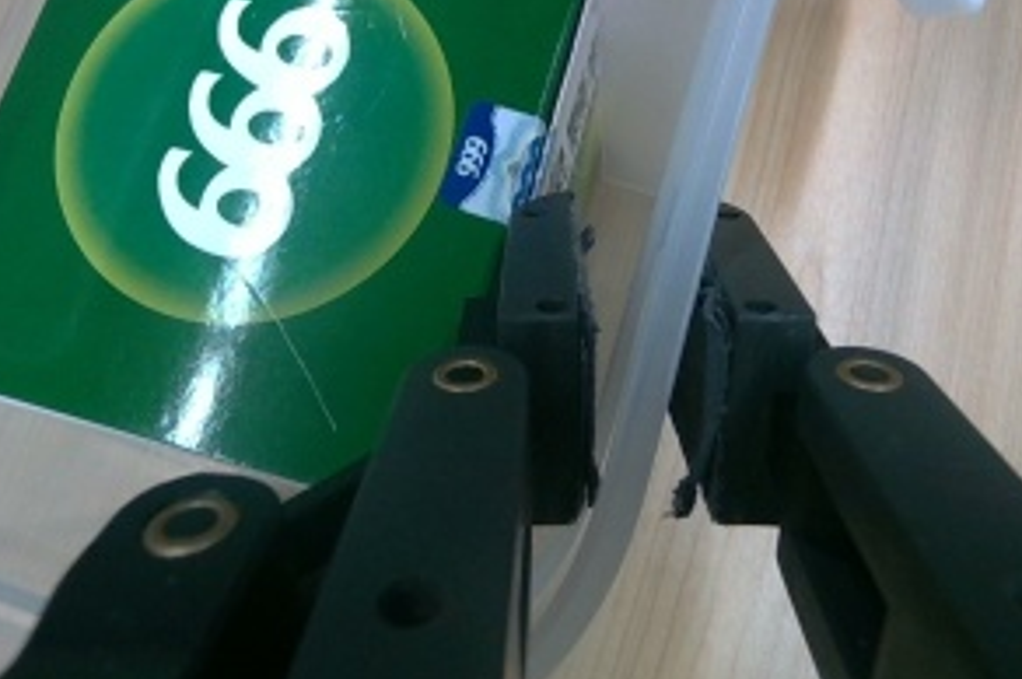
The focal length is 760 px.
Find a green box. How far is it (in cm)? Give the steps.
Position in the image: (222, 243)
Opposite edges: (16, 73), (493, 211)
Size in pixels = √((493 − 16)² + (211 − 73)²) = 497 px
Physical size ≈ 6.9 cm
Depth = focal length × physical size / size in pixels = 760 × 6.9 / 497 = 10.6 cm
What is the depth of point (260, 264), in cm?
9.8
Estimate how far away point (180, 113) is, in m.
0.102
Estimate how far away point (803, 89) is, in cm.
18.6
